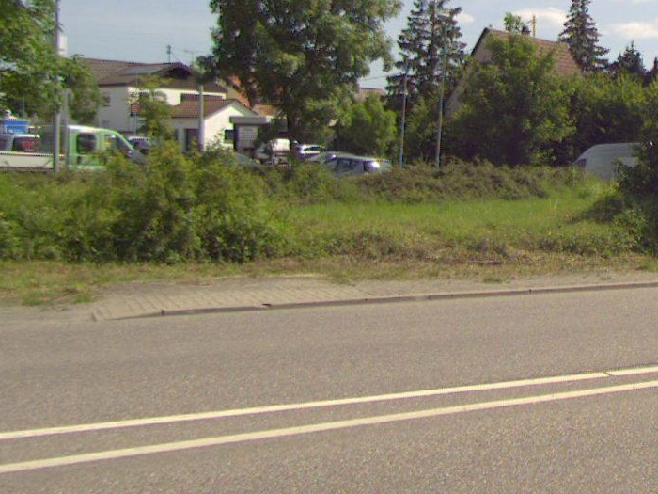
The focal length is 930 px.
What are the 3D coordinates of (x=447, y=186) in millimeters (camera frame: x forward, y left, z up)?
(27827, -3571, 1723)

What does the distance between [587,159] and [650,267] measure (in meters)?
31.6

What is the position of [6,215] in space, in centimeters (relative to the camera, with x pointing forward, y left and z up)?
(1501, 454, 50)

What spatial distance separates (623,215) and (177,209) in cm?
936

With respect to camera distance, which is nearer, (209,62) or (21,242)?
(21,242)

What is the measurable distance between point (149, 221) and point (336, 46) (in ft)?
39.3

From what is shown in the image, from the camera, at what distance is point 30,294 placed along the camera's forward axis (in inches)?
404

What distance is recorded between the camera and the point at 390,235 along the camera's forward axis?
1679cm

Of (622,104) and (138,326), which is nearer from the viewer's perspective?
(138,326)

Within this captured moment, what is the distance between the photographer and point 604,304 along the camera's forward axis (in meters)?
9.39

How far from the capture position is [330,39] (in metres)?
25.2

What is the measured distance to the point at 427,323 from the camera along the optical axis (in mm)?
8489

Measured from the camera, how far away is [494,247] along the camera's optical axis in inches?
675

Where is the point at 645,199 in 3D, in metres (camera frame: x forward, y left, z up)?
(19.66, -6.96, 0.97)

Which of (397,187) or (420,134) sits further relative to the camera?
(420,134)

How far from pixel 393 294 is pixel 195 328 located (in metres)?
2.48

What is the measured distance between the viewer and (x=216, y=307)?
9.52 m

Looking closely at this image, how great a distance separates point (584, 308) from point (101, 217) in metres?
8.33

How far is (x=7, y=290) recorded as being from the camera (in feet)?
35.1

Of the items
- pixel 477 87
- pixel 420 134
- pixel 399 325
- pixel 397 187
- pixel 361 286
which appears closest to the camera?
pixel 399 325

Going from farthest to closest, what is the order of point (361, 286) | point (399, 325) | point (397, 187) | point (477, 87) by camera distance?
point (477, 87) → point (397, 187) → point (361, 286) → point (399, 325)

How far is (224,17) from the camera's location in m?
27.1

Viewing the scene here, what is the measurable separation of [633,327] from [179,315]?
4.13 metres
